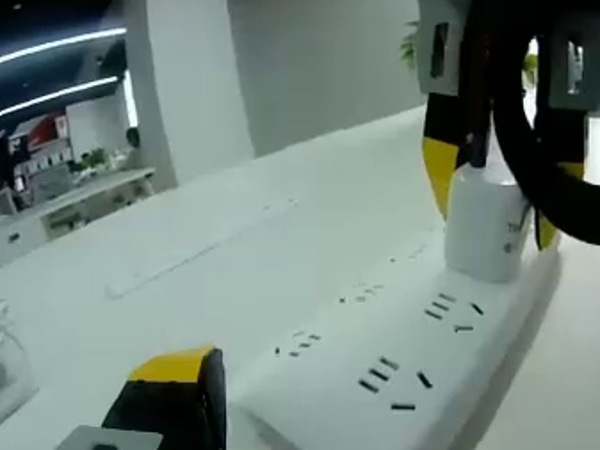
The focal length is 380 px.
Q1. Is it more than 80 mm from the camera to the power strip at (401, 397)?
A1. Yes

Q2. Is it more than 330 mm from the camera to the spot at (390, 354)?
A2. No

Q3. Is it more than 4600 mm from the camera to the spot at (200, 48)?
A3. No

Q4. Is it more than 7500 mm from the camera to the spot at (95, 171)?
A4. No

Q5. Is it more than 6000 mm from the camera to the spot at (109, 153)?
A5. No

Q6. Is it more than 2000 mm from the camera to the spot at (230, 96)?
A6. Yes

